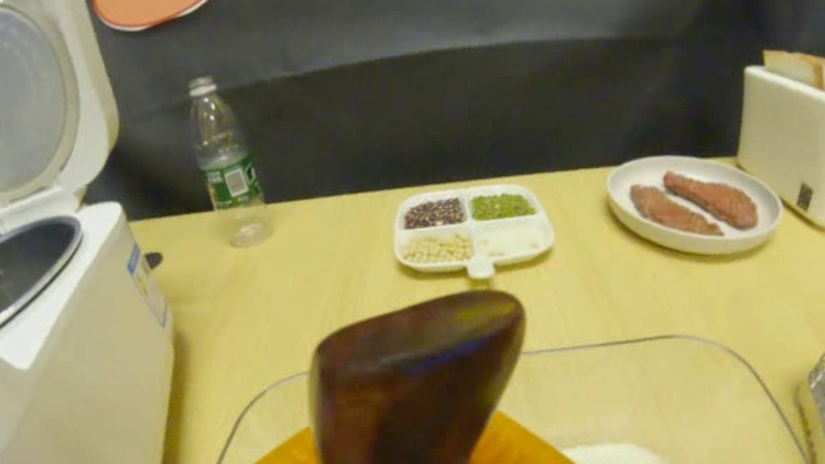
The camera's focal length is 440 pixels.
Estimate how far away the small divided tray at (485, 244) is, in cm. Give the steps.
Real size ≈ 16.8 cm
Edges: (393, 232), (553, 232)
Size in the image = 553 − 393 = 160 px
Depth = focal length × real size / size in the image = 440 × 16.8 / 160 = 46.2 cm
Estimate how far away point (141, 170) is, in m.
0.659
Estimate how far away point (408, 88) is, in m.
0.614
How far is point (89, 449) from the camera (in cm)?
14.6
